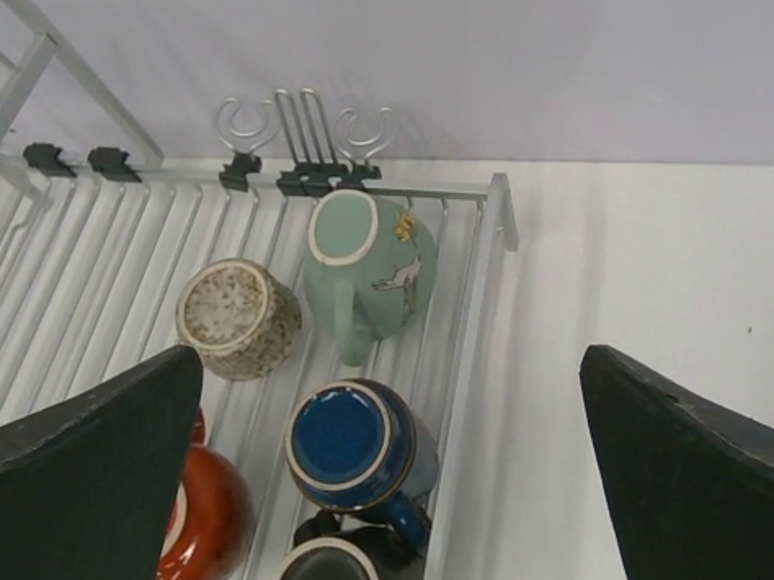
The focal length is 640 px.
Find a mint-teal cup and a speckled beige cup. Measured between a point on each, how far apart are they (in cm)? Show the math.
Mint-teal cup: at (371, 250), depth ≈ 35.8 cm
Speckled beige cup: at (237, 316), depth ≈ 38.3 cm
Gap in the image plane ≈ 9.0 cm
Depth gap = 38.3 − 35.8 = 2.5 cm
Total distance = √(gap in the image plane² + depth gap²) = √(9.0² + 2.5²) = 9.3 cm
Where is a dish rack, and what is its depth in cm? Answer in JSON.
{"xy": [38, 268], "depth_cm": 53.4}
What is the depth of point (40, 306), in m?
0.515
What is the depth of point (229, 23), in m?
0.408
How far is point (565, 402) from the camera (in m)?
0.403
